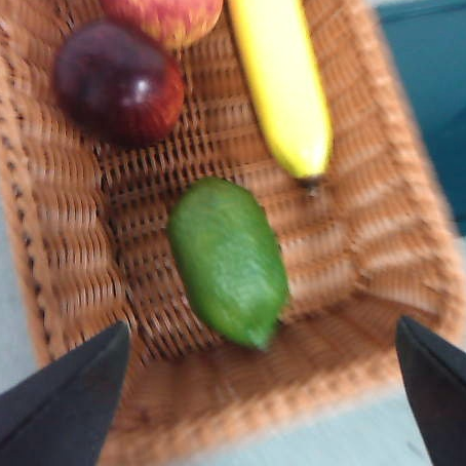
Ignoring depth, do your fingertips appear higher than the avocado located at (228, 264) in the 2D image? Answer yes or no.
No.

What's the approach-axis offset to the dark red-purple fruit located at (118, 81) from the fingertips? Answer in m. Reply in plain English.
Depth-wise, along the approach, the dark red-purple fruit located at (118, 81) lies in front of the fingers by 0.122 metres.

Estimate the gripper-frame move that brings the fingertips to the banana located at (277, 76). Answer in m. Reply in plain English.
The TCP reaches the banana located at (277, 76) after a tool-frame translation of 0.006 metres to the right, 0.056 metres up and 0.159 metres forward.

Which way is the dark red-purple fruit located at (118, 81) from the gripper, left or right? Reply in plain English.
Relative to the gripper, the dark red-purple fruit located at (118, 81) is on the left.

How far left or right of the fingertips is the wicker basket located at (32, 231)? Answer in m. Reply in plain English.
Relative to the jaws, the side-to-side position of the wicker basket located at (32, 231) is 0.103 metres to the left.

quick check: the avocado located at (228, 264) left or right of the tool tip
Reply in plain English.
Relative to the end effector, the avocado located at (228, 264) falls on the left.

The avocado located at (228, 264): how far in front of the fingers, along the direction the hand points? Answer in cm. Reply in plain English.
Only counting the approach direction, the avocado located at (228, 264) is forward of the fingertip plane by 8.8 centimetres.

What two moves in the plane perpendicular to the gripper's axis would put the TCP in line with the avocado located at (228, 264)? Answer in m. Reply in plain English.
Aligning the claw with the avocado located at (228, 264) in the gripper frame takes 0.018 metres to the left and 0.023 metres down.

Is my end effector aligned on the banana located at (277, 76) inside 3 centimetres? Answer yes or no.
no

